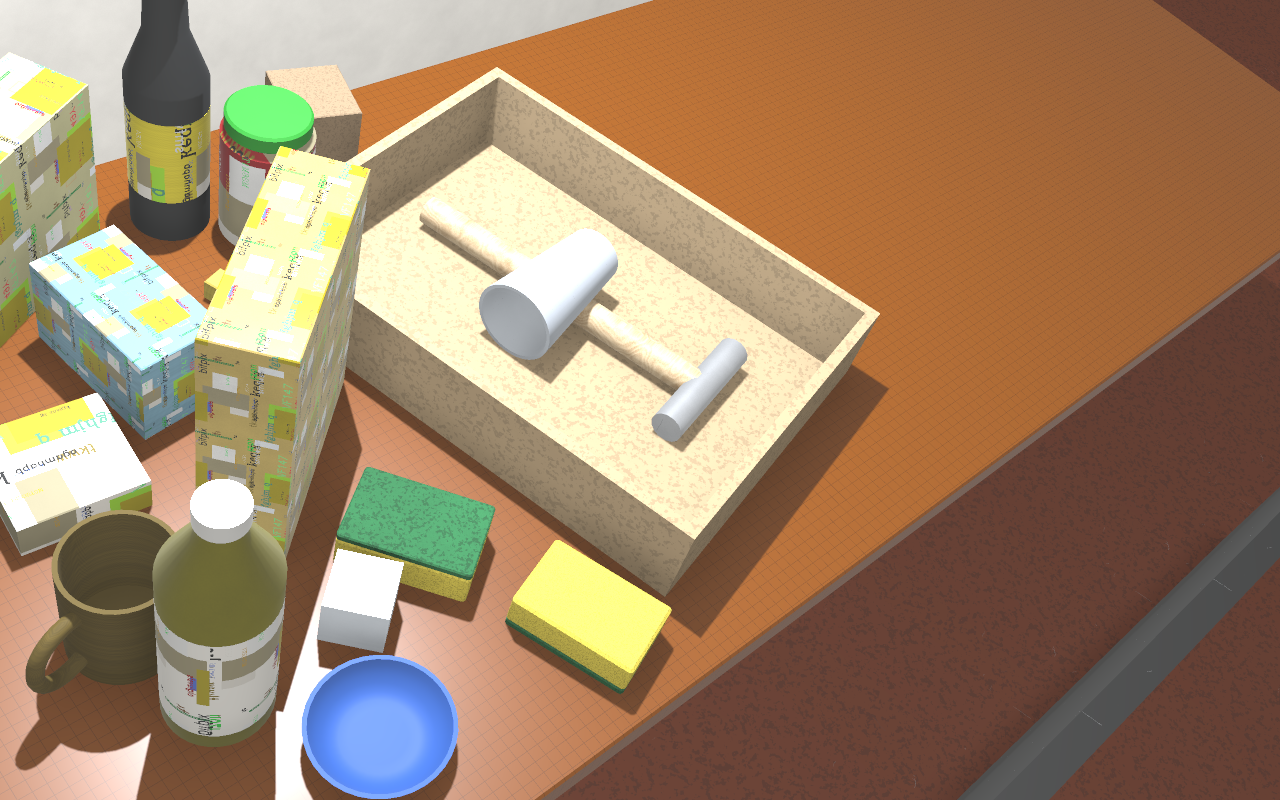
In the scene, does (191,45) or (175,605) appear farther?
(191,45)

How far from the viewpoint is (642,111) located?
1274 millimetres

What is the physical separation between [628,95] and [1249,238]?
698mm

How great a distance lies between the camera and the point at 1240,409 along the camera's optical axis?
2.177 meters

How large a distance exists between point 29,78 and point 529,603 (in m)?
0.489

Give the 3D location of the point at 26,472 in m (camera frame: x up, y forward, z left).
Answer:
(-0.046, 0.822, 0.391)

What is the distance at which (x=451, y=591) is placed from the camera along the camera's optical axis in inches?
34.12

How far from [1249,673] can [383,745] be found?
1448 mm

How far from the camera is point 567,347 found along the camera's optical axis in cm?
104.5

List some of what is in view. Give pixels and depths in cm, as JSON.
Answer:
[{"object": "bottle", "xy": [219, 619], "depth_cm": 66.3}, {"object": "box", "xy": [66, 471], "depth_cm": 82.9}]

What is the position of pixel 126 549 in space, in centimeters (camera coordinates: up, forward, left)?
(-9.1, 78.7, 31.3)

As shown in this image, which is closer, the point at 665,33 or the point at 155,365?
the point at 155,365

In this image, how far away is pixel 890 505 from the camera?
3.376ft

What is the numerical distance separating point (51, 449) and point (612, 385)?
411 millimetres

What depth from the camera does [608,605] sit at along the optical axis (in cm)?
86.5

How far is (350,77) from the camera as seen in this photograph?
1494 millimetres

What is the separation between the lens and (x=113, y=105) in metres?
1.292
